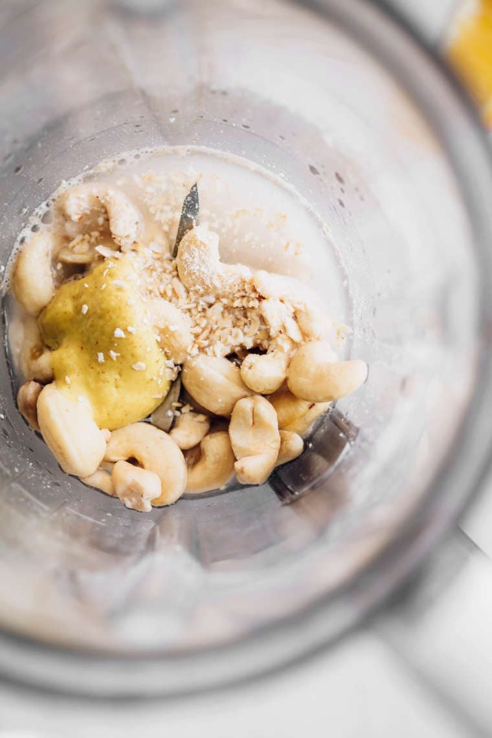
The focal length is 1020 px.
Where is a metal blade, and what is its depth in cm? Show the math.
Location: (188, 215)
Opposite edges: (174, 257), (197, 183)
Span in pixels = sqrt((197 - 174)^2 + (257 - 183)^2) = 77 px
Real span ≈ 2.2 cm
Depth = focal length * real span / span in pixels = 1020 * 2.2 / 77 = 29.1 cm
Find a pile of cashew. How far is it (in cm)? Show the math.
Location: (210, 386)
Opposite edges: (11, 278), (304, 434)
Span in pixels = sqrt((304 - 11)^2 + (434 - 278)^2) = 332 px
Real span ≈ 8.8 cm
Depth = focal length * real span / span in pixels = 1020 * 8.8 / 332 = 27.0 cm
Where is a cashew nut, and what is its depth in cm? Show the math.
Location: (70, 432)
Opposite edges: (43, 388), (93, 472)
Span in pixels = sqrt((93 - 43)^2 + (472 - 388)^2) = 98 px
Real span ≈ 2.5 cm
Depth = focal length * real span / span in pixels = 1020 * 2.5 / 98 = 26.0 cm
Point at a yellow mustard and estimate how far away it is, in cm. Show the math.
Location: (105, 346)
Opposite edges: (86, 276), (127, 423)
Span in pixels = sqrt((127 - 86)^2 + (423 - 276)^2) = 153 px
Real span ≈ 4.0 cm
Depth = focal length * real span / span in pixels = 1020 * 4.0 / 153 = 26.7 cm
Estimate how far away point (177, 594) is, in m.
0.247
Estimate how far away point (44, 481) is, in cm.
28.5
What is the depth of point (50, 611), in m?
0.235
